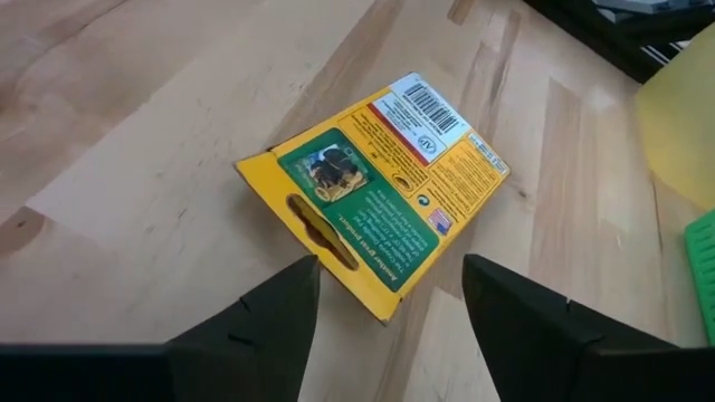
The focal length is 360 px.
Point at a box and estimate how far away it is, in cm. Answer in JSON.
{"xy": [378, 182], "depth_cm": 12.8}
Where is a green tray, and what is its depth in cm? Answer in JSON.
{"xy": [696, 256], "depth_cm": 20.9}
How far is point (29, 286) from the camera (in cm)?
8.9
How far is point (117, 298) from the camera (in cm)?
9.5
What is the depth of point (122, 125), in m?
0.116
